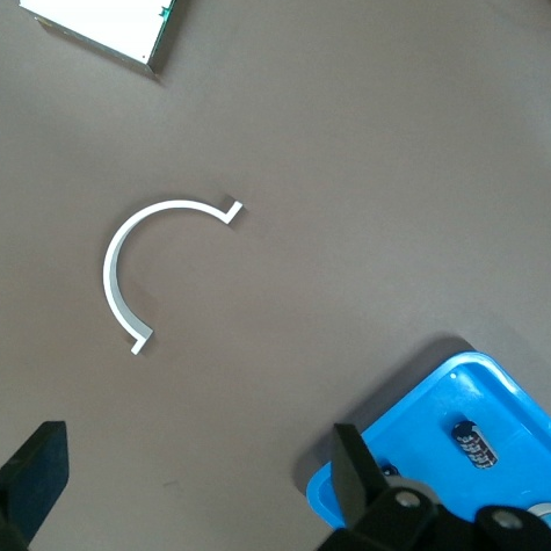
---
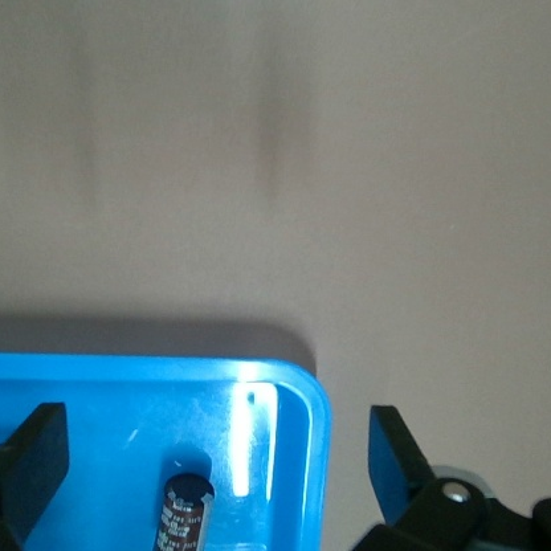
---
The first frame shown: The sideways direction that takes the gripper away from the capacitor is left.
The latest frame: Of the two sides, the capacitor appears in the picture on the left.
